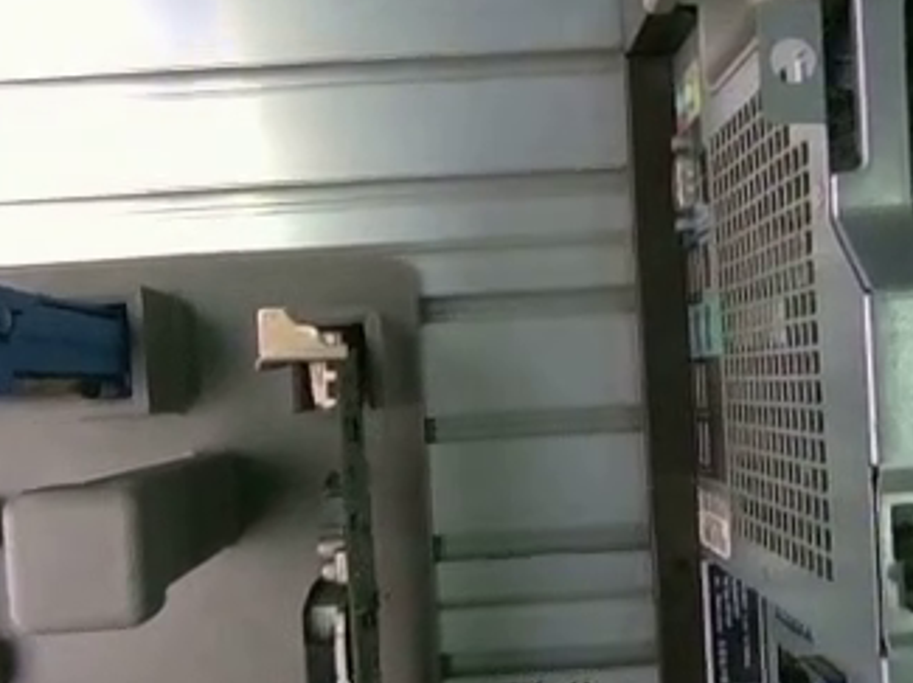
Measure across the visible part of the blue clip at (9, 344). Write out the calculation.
Physical span ~ 2.2 cm
Edge pixels: (9, 290), (9, 392)
Span in the image = 392 - 290 = 102 px
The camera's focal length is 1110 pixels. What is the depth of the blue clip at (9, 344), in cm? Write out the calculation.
Distance = focal length * physical span / span in the image = 1110 * 2.2 / 102 = 23.9 cm
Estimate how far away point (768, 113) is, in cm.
21.6
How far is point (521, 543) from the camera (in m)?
0.371
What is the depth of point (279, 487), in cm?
36.5
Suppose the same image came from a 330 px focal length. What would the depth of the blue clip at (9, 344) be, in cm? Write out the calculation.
Distance = focal length * physical span / span in the image = 330 * 2.2 / 102 = 7.1 cm
